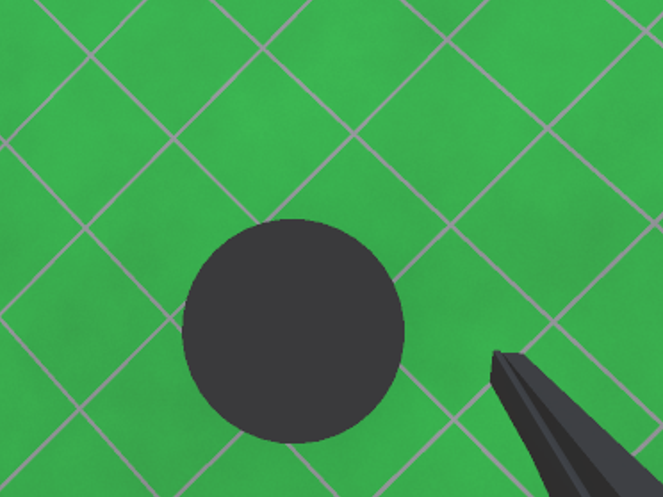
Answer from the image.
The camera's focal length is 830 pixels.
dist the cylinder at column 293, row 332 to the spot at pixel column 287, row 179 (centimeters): 8
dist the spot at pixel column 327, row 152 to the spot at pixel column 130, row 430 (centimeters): 11
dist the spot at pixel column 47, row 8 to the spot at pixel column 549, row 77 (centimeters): 16
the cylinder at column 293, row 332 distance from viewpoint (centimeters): 19
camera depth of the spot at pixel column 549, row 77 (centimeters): 26
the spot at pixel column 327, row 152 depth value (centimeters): 26
